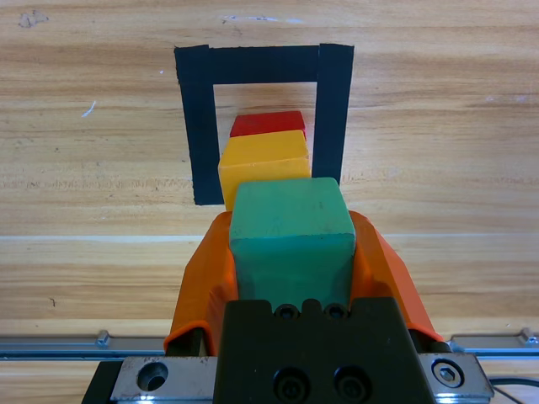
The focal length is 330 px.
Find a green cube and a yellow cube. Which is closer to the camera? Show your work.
Green cube: pixel (292, 235), depth ~ 10.9 cm
Yellow cube: pixel (278, 155), depth ~ 14.2 cm
Compare the depths: 10.9 < 14.2
Closer: green cube
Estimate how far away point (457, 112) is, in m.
0.206
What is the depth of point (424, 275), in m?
0.271
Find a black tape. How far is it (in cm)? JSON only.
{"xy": [203, 66], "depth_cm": 19.3}
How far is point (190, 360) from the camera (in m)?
0.076
